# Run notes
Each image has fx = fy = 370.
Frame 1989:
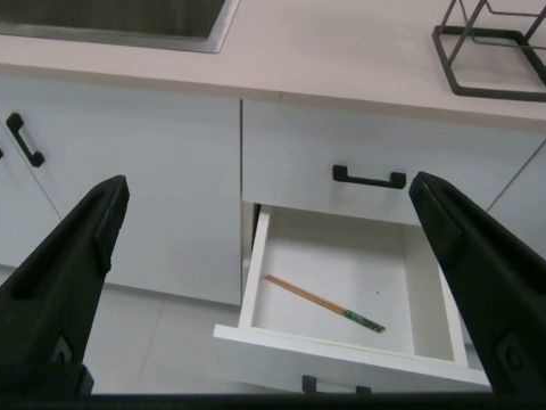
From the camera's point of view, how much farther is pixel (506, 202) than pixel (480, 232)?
Something like 45.7 centimetres.
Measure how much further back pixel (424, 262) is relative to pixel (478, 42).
Approximately 14.4 centimetres.
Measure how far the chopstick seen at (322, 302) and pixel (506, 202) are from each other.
That's roughly 34.3 centimetres.
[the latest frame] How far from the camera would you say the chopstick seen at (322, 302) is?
Its depth is about 70.5 centimetres.
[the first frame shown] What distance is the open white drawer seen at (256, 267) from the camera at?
That's 59.1 centimetres.
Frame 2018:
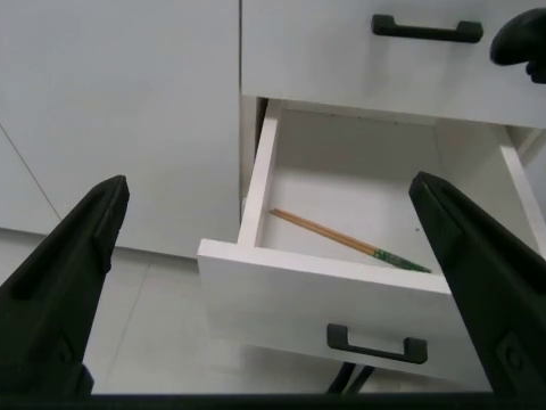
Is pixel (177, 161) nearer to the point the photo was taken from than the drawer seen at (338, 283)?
no
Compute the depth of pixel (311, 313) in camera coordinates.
I'd estimate 37.8 centimetres.
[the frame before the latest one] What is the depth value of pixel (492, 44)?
Pixel (492, 44) sits about 52.8 centimetres away.
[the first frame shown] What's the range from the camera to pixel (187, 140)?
Its depth is about 53.3 centimetres.
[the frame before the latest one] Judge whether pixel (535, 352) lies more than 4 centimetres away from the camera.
yes
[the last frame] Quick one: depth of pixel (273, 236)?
Close to 53.5 centimetres.
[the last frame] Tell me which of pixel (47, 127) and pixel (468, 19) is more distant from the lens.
Pixel (47, 127) is the more distant one.
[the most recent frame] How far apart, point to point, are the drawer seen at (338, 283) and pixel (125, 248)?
Looks like 68.8 centimetres.
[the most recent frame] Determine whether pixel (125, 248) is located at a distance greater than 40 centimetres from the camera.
yes
